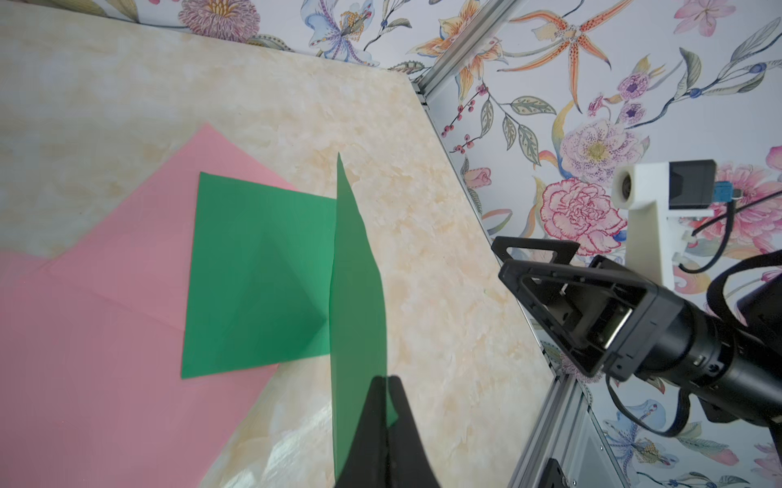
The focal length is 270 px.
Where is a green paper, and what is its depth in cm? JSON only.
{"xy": [264, 229], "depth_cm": 31.5}
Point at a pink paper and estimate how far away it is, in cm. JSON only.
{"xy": [128, 261], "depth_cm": 23.5}
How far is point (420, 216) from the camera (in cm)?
49.2
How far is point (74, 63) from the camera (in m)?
0.260
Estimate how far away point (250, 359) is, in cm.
26.4
